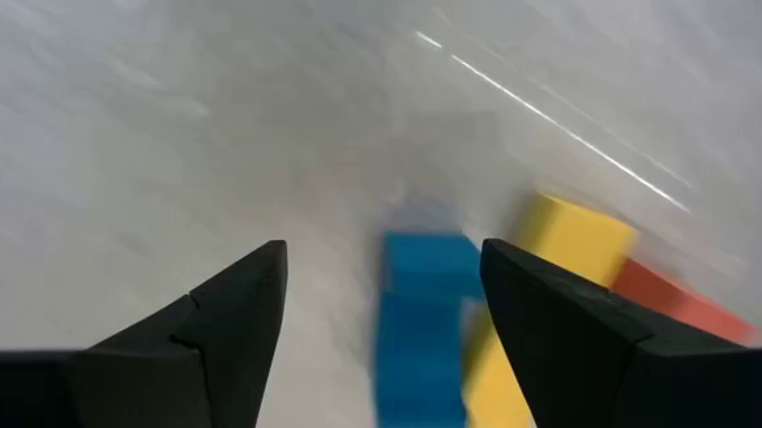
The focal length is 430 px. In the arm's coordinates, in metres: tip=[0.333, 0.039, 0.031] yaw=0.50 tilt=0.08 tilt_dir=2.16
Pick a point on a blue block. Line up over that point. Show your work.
Blue block: pixel (426, 309)
Spot straight below the gripper: (387, 217)
Offset right in the picture: about 0.012 m
Offset up in the picture: about -0.028 m
Picture right, in the arm's axes = (cos(yaw), sin(yaw)) = (cos(0.50), sin(0.50)) = (0.878, 0.479)
Picture up, in the arm's axes = (-sin(yaw), cos(yaw)) = (-0.479, 0.878)
Move = offset right * picture right + offset up * picture up = 0.012 * (0.878, 0.479) + (-0.028) * (-0.479, 0.878) = (0.024, -0.019) m
Goal = tip + move = (0.333, 0.039) + (0.024, -0.019) = (0.357, 0.020) m
Length of the move = sqrt(0.024^2 + (-0.019)^2) = 0.031 m
Lined up before moving (within 0.02 m)? 0.031 >= 0.02, so no
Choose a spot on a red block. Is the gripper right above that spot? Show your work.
Red block: pixel (673, 300)
Spot straight below the gripper: (387, 217)
Offset right in the picture: about 0.090 m
Offset up in the picture: about -0.022 m
Picture right, in the arm's axes = (cos(yaw), sin(yaw)) = (cos(0.50), sin(0.50)) = (0.878, 0.479)
Picture up, in the arm's axes = (-sin(yaw), cos(yaw)) = (-0.479, 0.878)
Move = offset right * picture right + offset up * picture up = 0.090 * (0.878, 0.479) + (-0.022) * (-0.479, 0.878) = (0.090, 0.024) m
Goal = tip + move = (0.333, 0.039) + (0.090, 0.024) = (0.423, 0.063) m
Length of the move = sqrt(0.090^2 + 0.024^2) = 0.093 m
Lined up (within 0.02 m)? 0.093 >= 0.02, so no
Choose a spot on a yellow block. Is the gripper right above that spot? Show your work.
Yellow block: pixel (572, 240)
Spot straight below the gripper: (387, 217)
Offset right in the picture: about 0.058 m
Offset up in the picture: about -0.004 m
Picture right, in the arm's axes = (cos(yaw), sin(yaw)) = (cos(0.50), sin(0.50)) = (0.878, 0.479)
Picture up, in the arm's axes = (-sin(yaw), cos(yaw)) = (-0.479, 0.878)
Move = offset right * picture right + offset up * picture up = 0.058 * (0.878, 0.479) + (-0.004) * (-0.479, 0.878) = (0.053, 0.024) m
Goal = tip + move = (0.333, 0.039) + (0.053, 0.024) = (0.386, 0.063) m
Length of the move = sqrt(0.053^2 + 0.024^2) = 0.058 m
Lined up (within 0.02 m)? 0.058 >= 0.02, so no
